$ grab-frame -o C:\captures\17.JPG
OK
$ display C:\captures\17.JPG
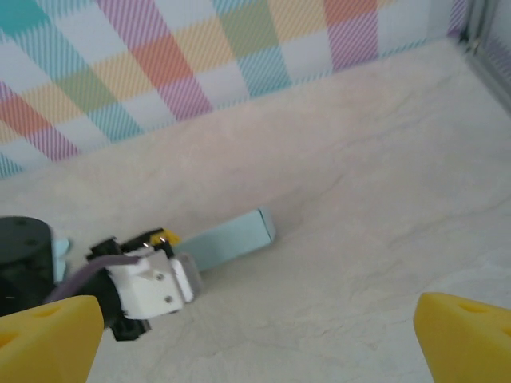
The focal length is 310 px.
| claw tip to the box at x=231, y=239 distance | 29.4 cm |
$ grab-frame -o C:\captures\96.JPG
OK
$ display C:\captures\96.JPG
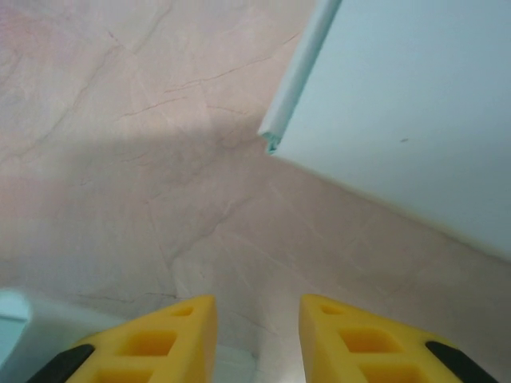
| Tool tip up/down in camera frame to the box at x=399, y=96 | Up |
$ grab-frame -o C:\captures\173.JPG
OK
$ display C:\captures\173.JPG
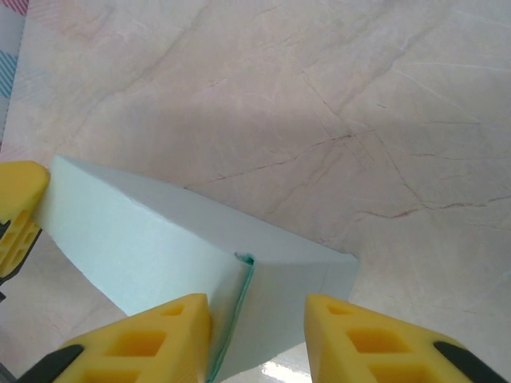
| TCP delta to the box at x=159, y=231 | 3.6 cm to the left / 0.8 cm up / 3.0 cm forward |
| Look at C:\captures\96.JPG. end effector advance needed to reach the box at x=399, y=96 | 0.7 cm |
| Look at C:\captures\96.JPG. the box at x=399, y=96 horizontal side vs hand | Right |
